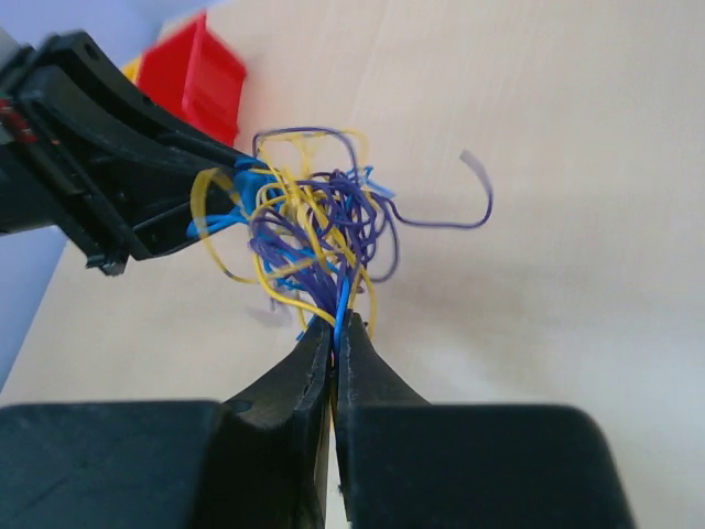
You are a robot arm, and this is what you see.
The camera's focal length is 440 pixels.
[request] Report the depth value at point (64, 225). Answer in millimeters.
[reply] 205 mm, roughly.
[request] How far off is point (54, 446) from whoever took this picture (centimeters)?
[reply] 3.2 cm from the camera.
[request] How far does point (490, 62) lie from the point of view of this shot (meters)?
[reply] 0.352 m or so.
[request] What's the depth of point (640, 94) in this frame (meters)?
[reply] I'd say 0.281 m.
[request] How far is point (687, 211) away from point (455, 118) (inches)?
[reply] It's about 7.0 in.
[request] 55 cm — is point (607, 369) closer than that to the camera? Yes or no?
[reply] yes
